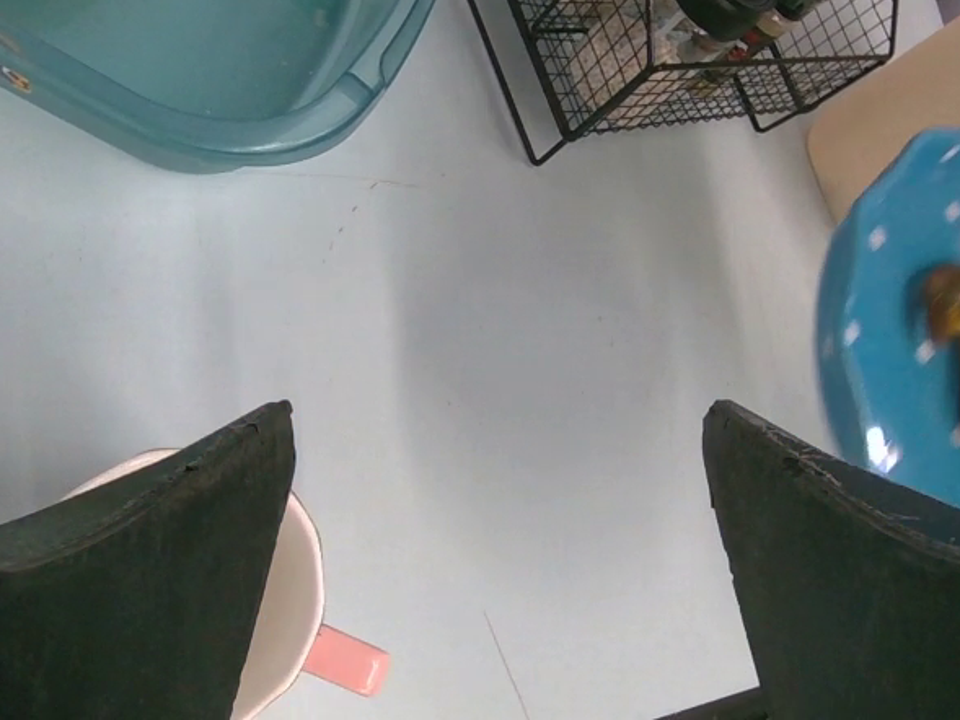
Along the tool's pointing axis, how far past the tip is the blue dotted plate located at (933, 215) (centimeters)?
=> That'd be 13.2 cm.
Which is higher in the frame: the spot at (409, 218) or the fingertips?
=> In the frame, the spot at (409, 218) appears higher than the fingertips.
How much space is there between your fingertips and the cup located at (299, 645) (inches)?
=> Estimated at 4.5 in.
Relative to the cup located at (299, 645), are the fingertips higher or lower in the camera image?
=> The fingertips are higher in the camera image.
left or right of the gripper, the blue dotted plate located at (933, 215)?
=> It's right for the blue dotted plate located at (933, 215).
